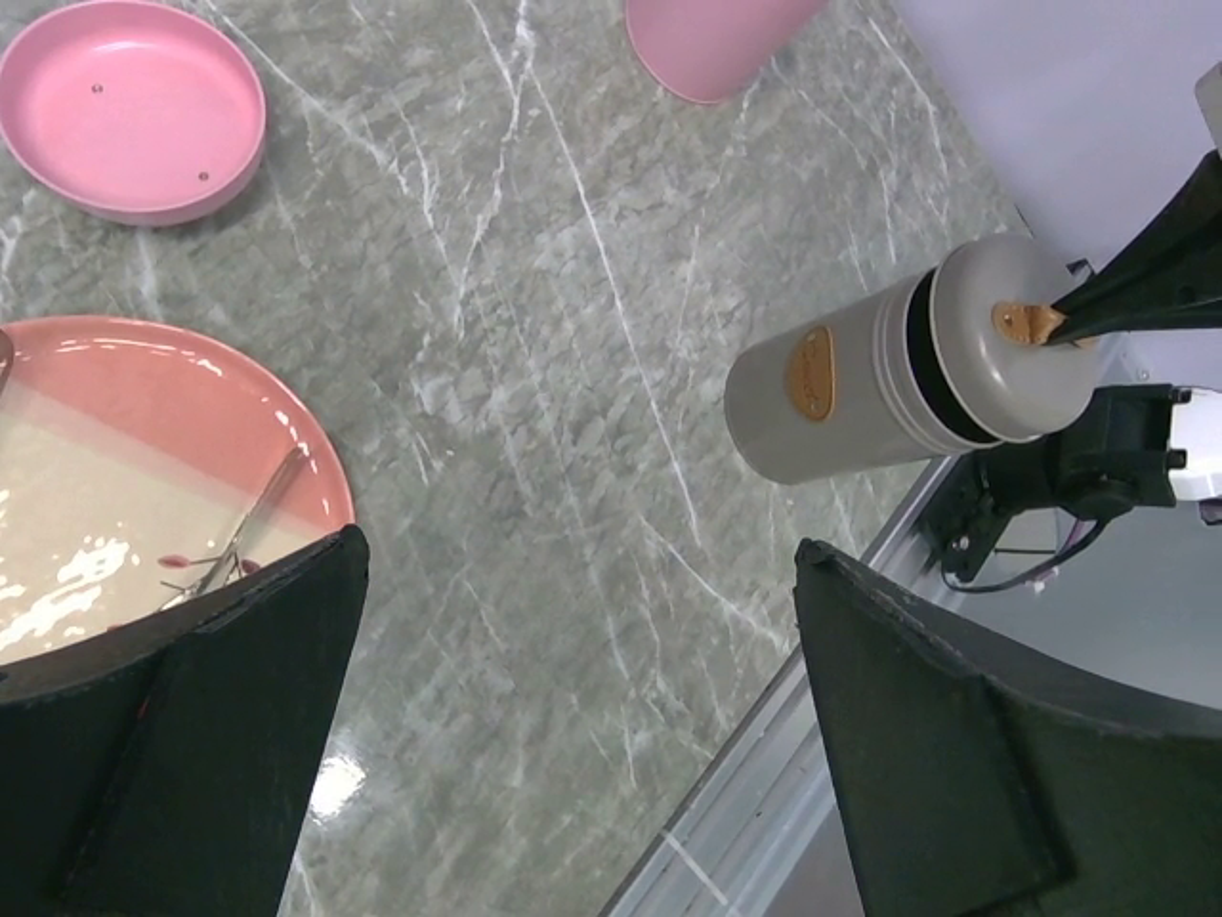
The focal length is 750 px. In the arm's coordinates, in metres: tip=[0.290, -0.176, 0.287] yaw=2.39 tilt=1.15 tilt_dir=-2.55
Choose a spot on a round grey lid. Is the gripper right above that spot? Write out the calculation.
Round grey lid: pixel (1024, 392)
Spot straight below the gripper: (360, 592)
Gap right in the picture: about 0.274 m
Gap up in the picture: about 0.098 m
Picture right, in the arm's axes = (cos(yaw), sin(yaw)) = (cos(2.39), sin(2.39)) = (-0.731, 0.683)
Picture up, in the arm's axes = (-sin(yaw), cos(yaw)) = (-0.683, -0.731)
Move = gap right * picture right + gap up * picture up = 0.274 * (-0.731, 0.683) + 0.098 * (-0.683, -0.731) = (-0.267, 0.116) m
New position = tip + move = (0.290, -0.176) + (-0.267, 0.116) = (0.023, -0.060) m
Distance to move = sqrt((-0.267)^2 + 0.116^2) = 0.291 m
Lined up (within 0.02 m)? 0.291 >= 0.02, so no
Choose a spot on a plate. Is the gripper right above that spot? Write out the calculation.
Plate: pixel (146, 434)
Spot straight below the gripper: (360, 592)
Gap right in the picture: about -0.105 m
Gap up in the picture: about 0.069 m
Picture right, in the arm's axes = (cos(yaw), sin(yaw)) = (cos(2.39), sin(2.39)) = (-0.731, 0.683)
Picture up, in the arm's axes = (-sin(yaw), cos(yaw)) = (-0.683, -0.731)
Move = gap right * picture right + gap up * picture up = -0.105 * (-0.731, 0.683) + 0.069 * (-0.683, -0.731) = (0.030, -0.122) m
New position = tip + move = (0.290, -0.176) + (0.030, -0.122) = (0.320, -0.298) m
Distance to move = sqrt(0.030^2 + (-0.122)^2) = 0.126 m
Lined up (within 0.02 m)? 0.126 >= 0.02, so no
